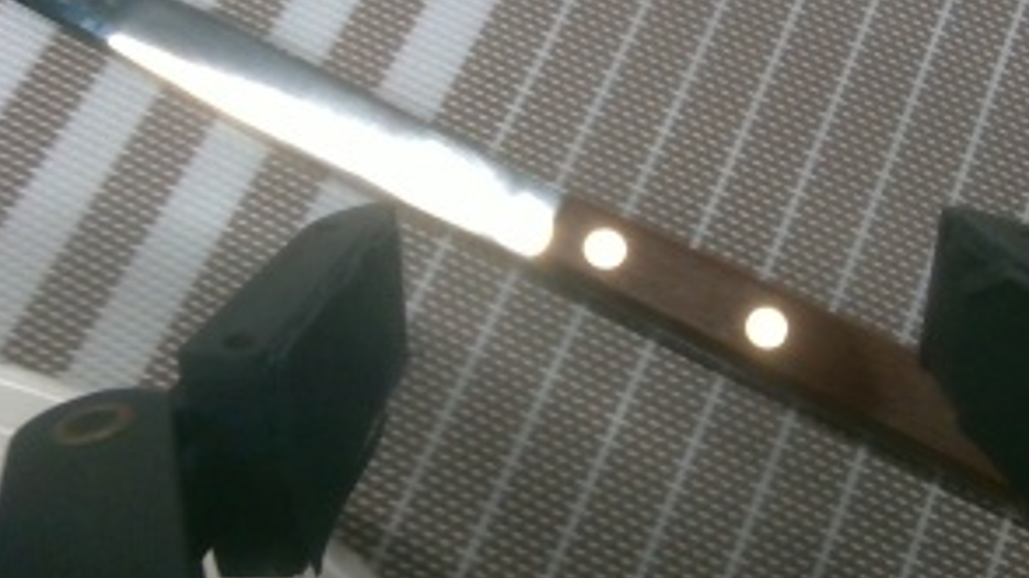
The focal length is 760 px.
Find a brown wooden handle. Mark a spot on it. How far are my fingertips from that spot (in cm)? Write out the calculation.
Where the fingertips would meet: at (653, 243), depth ≈ 11.2 cm
Brown wooden handle: at (838, 369), depth ≈ 12.9 cm
Ahead = object depth − fingertip depth = 12.9 − 11.2 = 1.7 cm
Right of the fingertips ≈ 3.3 cm
Down from the fingertips ≈ 2.2 cm
Total distance = √(ahead² + right² + down²) = √(1.7² + 3.3² + 2.2²) = 4.3 cm
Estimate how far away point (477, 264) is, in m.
0.13
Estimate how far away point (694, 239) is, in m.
0.14
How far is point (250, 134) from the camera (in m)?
0.14
